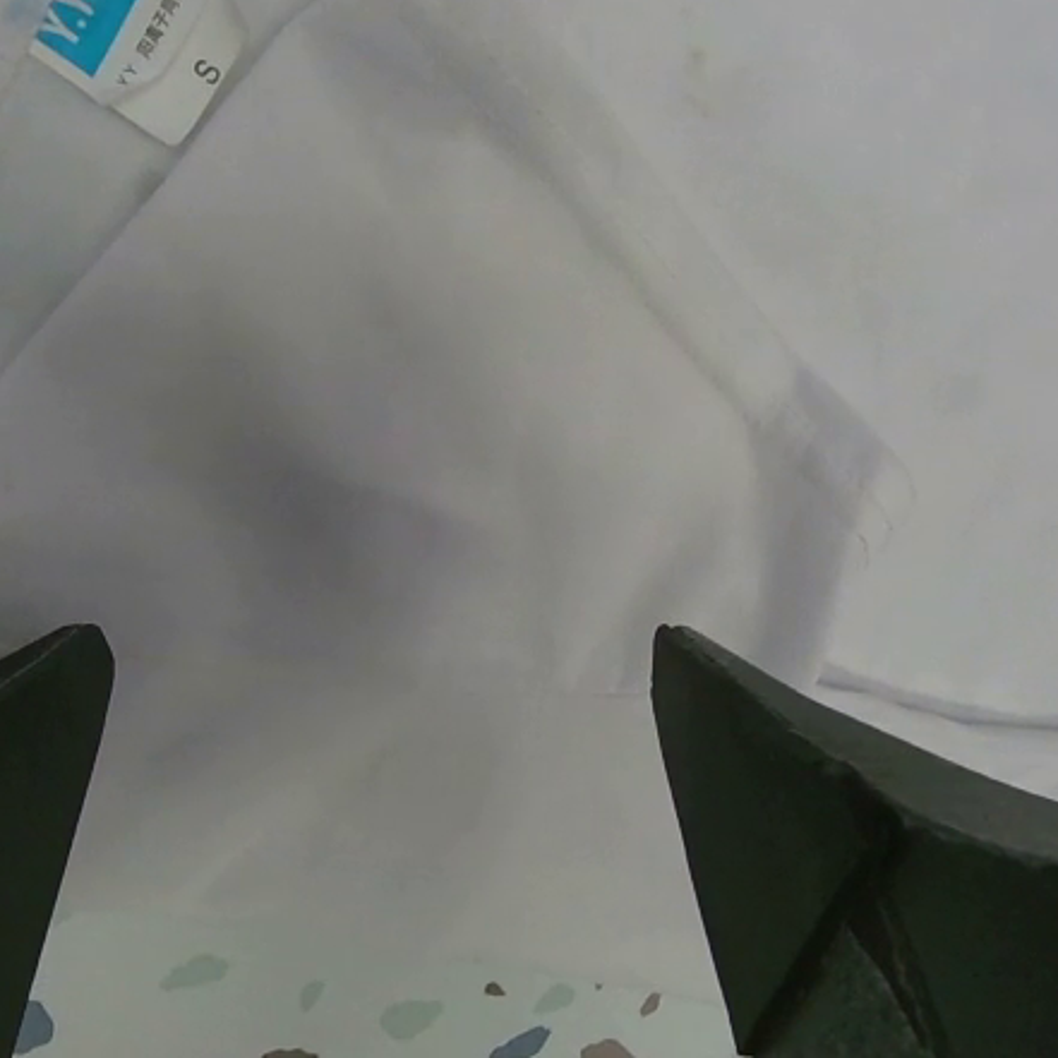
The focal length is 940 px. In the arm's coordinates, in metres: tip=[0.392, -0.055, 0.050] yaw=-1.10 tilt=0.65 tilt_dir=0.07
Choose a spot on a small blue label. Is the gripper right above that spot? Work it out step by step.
Small blue label: pixel (89, 8)
Going straight down, the gripper lands at: (328, 568)
Offset right in the picture ≈ -0.037 m
Offset up in the picture ≈ 0.096 m
Picture right, in the arm's axes = (cos(yaw), sin(yaw)) = (cos(-1.10), sin(-1.10)) = (0.454, -0.891)
Picture up, in the arm's axes = (-sin(yaw), cos(yaw)) = (0.891, 0.454)
Move = offset right * picture right + offset up * picture up = -0.037 * (0.454, -0.891) + 0.096 * (0.891, 0.454) = (0.069, 0.077) m
Target = tip + move = (0.392, -0.055) + (0.069, 0.077) = (0.461, 0.022) m
Distance to move = sqrt(0.069^2 + 0.077^2) = 0.103 m
Lined up (within 0.02 m)? 0.103 >= 0.02, so no
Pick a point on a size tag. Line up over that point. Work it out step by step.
Size tag: pixel (137, 27)
Going straight down, the gripper lands at: (328, 568)
Offset right in the picture ≈ -0.030 m
Offset up in the picture ≈ 0.095 m
Picture right, in the arm's axes = (cos(yaw), sin(yaw)) = (cos(-1.10), sin(-1.10)) = (0.454, -0.891)
Picture up, in the arm's axes = (-sin(yaw), cos(yaw)) = (0.891, 0.454)
Move = offset right * picture right + offset up * picture up = -0.030 * (0.454, -0.891) + 0.095 * (0.891, 0.454) = (0.071, 0.070) m
Target = tip + move = (0.392, -0.055) + (0.071, 0.070) = (0.463, 0.015) m
Distance to move = sqrt(0.071^2 + 0.070^2) = 0.100 m
Lined up before moving (within 0.02 m)? 0.100 >= 0.02, so no
